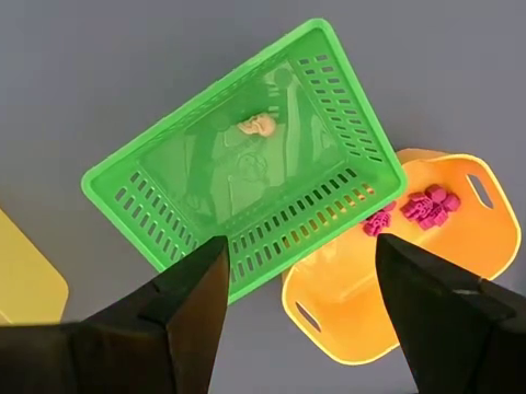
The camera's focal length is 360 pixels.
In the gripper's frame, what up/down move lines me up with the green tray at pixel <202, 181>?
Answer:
You'd move 2.2 cm down.
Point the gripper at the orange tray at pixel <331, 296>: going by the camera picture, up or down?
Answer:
Camera frame says down.
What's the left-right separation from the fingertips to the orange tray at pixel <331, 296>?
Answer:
Estimate: 4.3 cm to the right.
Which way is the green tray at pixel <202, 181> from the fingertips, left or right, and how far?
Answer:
Best guess: 5.6 cm to the left.
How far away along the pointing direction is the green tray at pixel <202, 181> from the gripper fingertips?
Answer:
14.1 cm or so.
